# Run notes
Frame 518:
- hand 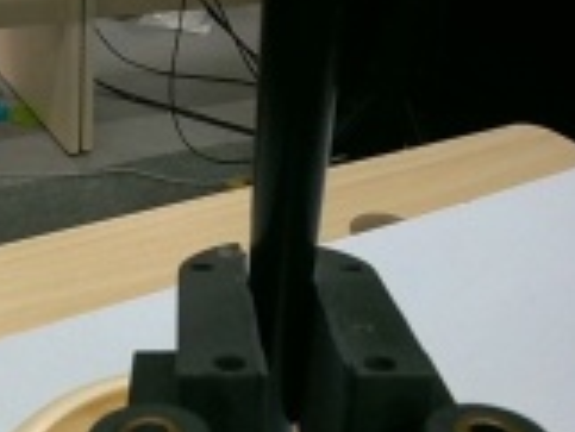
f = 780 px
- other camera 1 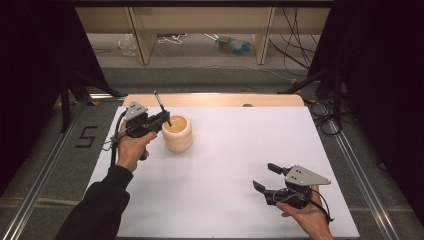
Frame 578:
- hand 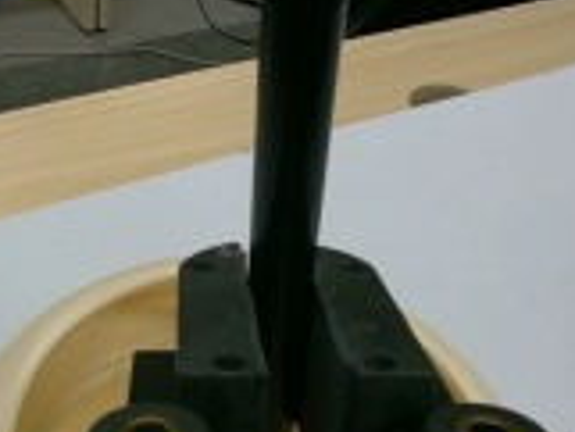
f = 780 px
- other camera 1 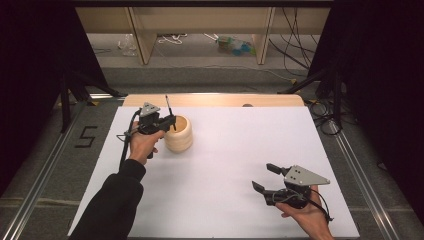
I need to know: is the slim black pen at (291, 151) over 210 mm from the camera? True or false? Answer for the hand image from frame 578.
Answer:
False
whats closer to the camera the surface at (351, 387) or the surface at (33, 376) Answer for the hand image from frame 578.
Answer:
The surface at (351, 387)
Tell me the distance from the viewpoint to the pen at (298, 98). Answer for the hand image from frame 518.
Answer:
86 mm
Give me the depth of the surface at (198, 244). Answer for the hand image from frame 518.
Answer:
470 mm
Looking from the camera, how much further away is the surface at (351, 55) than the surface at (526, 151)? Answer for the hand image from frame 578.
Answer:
85 mm
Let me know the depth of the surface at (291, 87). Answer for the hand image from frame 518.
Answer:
86 mm
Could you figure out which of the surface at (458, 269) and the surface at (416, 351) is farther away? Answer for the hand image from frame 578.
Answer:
The surface at (458, 269)
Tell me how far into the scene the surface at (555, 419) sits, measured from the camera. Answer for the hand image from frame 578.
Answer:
266 mm
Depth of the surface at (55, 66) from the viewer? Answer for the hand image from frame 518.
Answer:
1829 mm
